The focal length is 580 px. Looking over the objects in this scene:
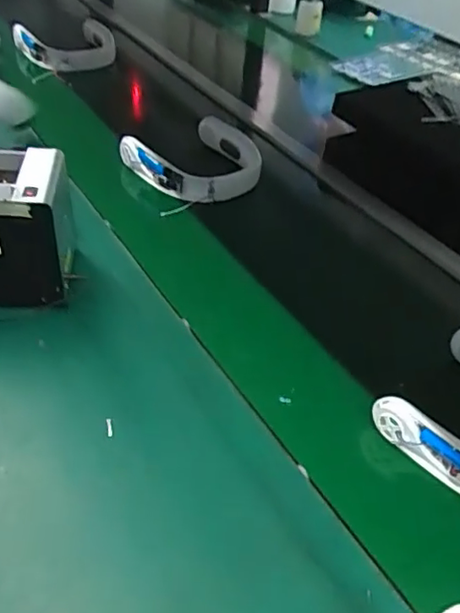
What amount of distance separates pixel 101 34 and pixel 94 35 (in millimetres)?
24

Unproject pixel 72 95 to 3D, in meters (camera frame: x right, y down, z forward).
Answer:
(-0.318, -0.424, 1.191)

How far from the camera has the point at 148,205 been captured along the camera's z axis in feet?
3.40

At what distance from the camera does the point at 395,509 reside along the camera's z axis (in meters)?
0.62

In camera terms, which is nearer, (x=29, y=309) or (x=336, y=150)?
(x=29, y=309)

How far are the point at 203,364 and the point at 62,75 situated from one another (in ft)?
3.16

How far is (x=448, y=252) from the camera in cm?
93.8

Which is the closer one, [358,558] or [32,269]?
[358,558]

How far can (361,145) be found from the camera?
1168 mm

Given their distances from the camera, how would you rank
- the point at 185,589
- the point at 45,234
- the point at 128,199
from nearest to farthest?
the point at 185,589, the point at 45,234, the point at 128,199

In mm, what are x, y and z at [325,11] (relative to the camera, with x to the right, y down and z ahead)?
(294, -911, 1849)

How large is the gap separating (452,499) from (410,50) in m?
1.46

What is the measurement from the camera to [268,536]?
0.52 meters

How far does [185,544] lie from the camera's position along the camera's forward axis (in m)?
0.52

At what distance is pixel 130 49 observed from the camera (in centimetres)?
208.1

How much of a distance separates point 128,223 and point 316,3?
3.480ft

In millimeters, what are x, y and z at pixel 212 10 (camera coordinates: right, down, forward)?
(-57, -970, 1962)

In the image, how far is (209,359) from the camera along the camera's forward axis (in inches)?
26.44

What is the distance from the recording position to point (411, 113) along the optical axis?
1143 mm

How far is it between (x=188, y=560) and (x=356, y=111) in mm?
926

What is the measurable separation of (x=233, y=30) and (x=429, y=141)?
1.04 m

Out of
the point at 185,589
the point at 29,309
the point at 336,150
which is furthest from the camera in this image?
the point at 336,150

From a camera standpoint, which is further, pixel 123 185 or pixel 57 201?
pixel 123 185
